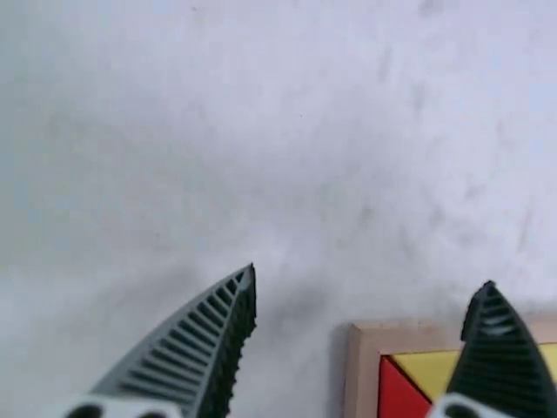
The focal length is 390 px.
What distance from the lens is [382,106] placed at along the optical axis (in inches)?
5.49

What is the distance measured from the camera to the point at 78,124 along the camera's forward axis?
0.381ft

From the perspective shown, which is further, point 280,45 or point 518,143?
point 518,143

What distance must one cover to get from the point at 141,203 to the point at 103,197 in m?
0.011

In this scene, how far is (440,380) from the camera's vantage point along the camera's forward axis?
15.0 centimetres

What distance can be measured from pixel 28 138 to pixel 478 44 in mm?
155

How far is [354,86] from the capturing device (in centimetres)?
13.6

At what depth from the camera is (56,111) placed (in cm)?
11.5

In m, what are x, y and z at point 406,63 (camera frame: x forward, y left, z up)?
(0.140, -0.048, 0.050)

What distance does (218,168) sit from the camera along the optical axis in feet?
0.418

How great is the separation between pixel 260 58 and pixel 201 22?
2.1cm

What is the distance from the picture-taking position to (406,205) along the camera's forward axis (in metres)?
0.146

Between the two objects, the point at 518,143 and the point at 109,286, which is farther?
the point at 518,143

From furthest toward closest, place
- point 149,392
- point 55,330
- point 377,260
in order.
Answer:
point 377,260 → point 55,330 → point 149,392

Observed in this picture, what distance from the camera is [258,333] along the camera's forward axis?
0.448ft

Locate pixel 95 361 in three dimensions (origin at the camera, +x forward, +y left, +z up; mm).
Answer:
(125, 55, -49)

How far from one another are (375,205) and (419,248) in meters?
0.025

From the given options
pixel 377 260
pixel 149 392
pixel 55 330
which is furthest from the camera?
pixel 377 260

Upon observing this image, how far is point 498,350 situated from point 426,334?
2.38 inches

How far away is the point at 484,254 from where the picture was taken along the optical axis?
157 mm

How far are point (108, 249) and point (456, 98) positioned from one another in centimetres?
13.2

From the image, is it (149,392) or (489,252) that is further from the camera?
(489,252)

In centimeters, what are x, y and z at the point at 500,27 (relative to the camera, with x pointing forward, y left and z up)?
(14.9, -8.7, 6.6)
